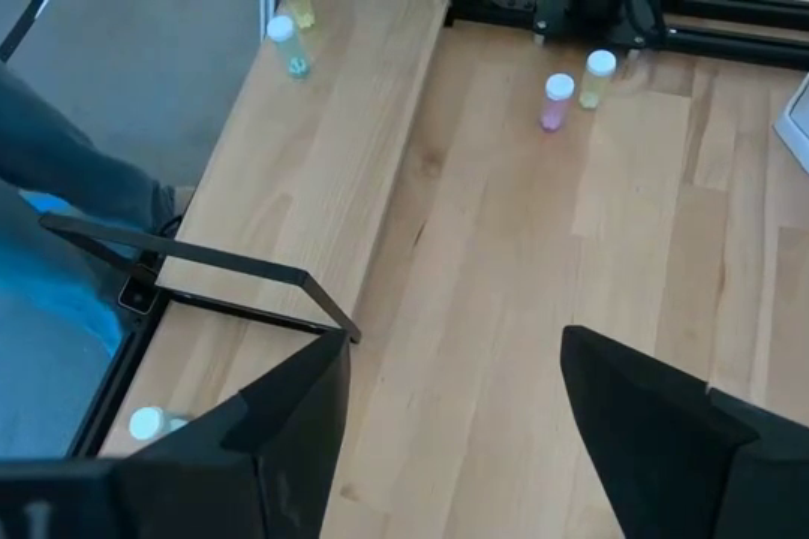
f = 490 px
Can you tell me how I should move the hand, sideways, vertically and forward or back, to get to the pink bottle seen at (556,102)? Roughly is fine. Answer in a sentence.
In the end effector's own frame, reaching the pink bottle seen at (556,102) takes a move of 129 mm right, 39 mm up and 411 mm forward.
